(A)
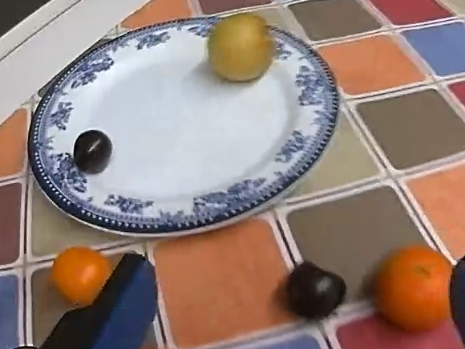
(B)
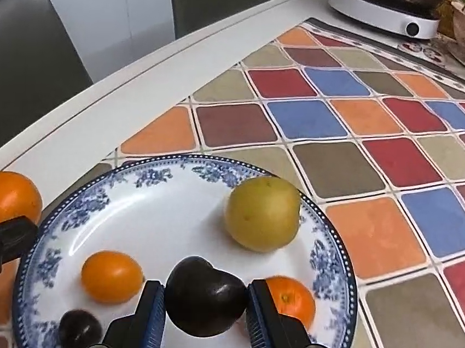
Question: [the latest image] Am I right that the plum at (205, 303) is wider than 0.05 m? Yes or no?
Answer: no

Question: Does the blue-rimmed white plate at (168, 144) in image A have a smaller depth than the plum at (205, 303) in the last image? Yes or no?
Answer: no

